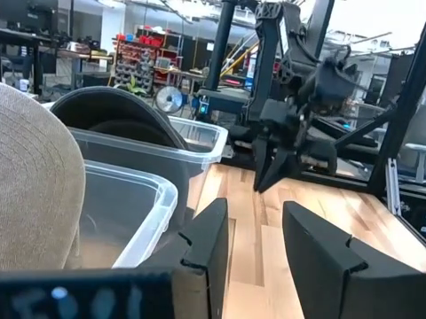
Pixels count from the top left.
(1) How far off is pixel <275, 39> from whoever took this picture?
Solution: 0.575 meters
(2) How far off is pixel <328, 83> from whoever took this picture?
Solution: 0.378 meters
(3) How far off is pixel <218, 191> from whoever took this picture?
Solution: 0.614 meters
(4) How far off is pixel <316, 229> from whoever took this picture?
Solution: 0.079 meters
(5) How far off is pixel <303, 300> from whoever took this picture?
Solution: 0.083 meters
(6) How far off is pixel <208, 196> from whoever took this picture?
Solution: 0.575 meters
